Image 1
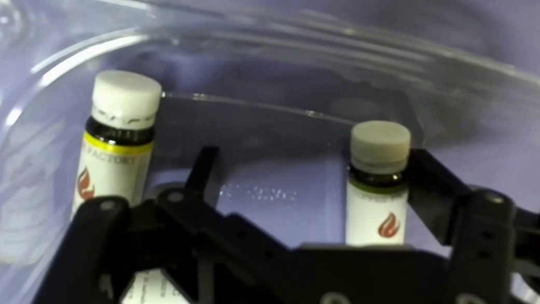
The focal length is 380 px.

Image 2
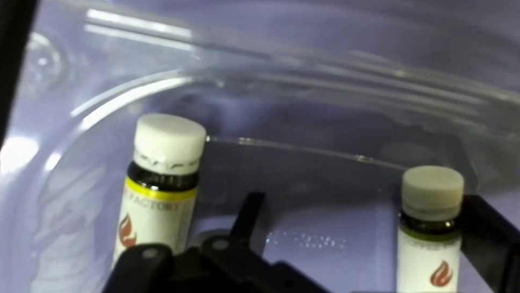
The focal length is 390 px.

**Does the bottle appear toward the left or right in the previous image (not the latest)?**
right

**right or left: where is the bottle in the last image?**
right

